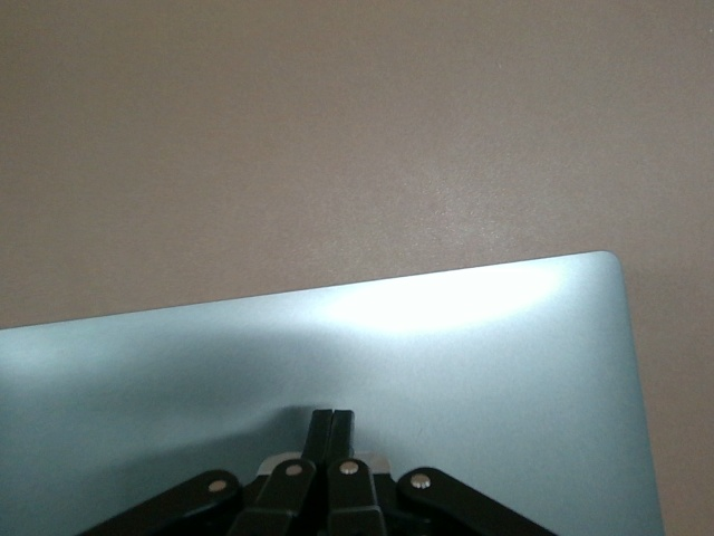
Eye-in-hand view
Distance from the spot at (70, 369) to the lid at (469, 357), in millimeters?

173 mm

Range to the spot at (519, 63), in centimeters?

22.3 cm

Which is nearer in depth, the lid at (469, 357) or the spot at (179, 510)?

the spot at (179, 510)

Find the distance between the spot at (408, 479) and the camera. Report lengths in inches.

4.3 in

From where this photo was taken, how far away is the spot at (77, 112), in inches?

7.5 in

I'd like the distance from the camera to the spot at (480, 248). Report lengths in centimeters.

21.3 cm

